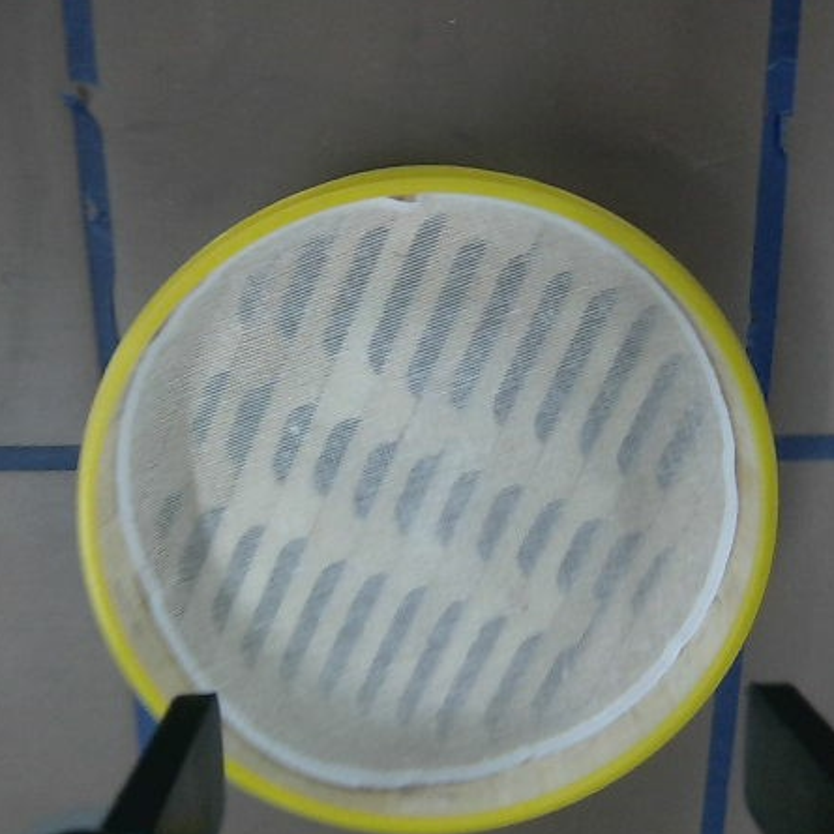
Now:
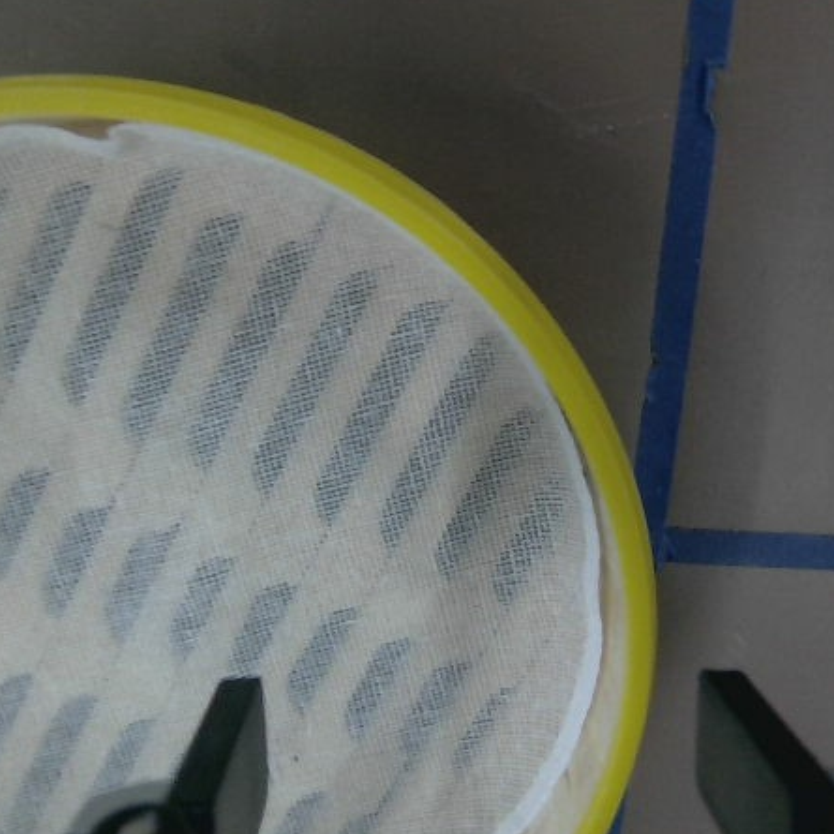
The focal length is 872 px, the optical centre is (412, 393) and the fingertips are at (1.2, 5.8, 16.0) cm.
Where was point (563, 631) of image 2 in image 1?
[707, 503]
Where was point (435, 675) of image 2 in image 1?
[618, 543]
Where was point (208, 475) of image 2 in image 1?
[466, 414]
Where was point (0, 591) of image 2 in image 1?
[326, 503]
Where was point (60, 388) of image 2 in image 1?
[368, 363]
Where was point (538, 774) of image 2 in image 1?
[695, 603]
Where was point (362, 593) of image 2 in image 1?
[568, 488]
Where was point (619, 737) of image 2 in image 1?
[755, 567]
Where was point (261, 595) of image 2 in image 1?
[500, 494]
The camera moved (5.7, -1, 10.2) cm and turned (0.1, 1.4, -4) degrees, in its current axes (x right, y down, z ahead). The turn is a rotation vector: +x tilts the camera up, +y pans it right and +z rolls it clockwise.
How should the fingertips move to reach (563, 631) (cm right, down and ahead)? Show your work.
Match in image 1: (707, 503)
Lens distortion: small
Corrected for the turn = (707, 503) rotated by (-0.1, -1.4, 4) degrees = (675, 523)
Shift in x = 675 - 563 = 112 px
Pixels from centre = 675 - 412 = 263 px
Depth = (focal length · move right - pixels from centre · move ahead) / shift = (872 · 5.7 - 263 · 10.2) / 112 = (4970.4 - 2682.6) / 112 = 2287.8 / 112 = 20.4 cm
Right of the camera = (x - centre x) · depth / focal length = (563 - 412) · 20.4 / 872 = 3.5 cm
Down from the camera = (y - centre y) · depth / focal length = (631 - 393) · 20.4 / 872 = 5.6 cm
From the fingertips = (right, down, depth) - fingertips = (3.5, 5.6, 20.4) - (1.2, 5.8, 16.0) = (2.3, -0.2, 4.4) cm
Would closing now pinch that exact spot? no
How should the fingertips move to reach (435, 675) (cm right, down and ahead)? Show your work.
Match in image 1: (618, 543)
Lens distortion: small
Corrected for the turn = (618, 543) rotated by (-0.1, -1.4, 4) degrees = (585, 557)
Shift in x = 585 - 435 = 150 px
Pixels from centre = 585 - 412 = 173 px
Depth = (focal length · move right - pixels from centre · move ahead) / shift = (872 · 5.7 - 173 · 10.2) / 150 = (4970.4 - 1764.6) / 150 = 3205.8 / 150 = 21.4 cm
Right of the camera = (x - centre x) · depth / focal length = (435 - 412) · 21.4 / 872 = 0.6 cm
Down from the camera = (y - centre y) · depth / focal length = (675 - 393) · 21.4 / 872 = 6.9 cm
From the fingertips = (right, down, depth) - fingertips = (0.6, 6.9, 21.4) - (1.2, 5.8, 16.0) = (-0.6, 1.1, 5.4) cm
Would closing now pinch that exact spot? no
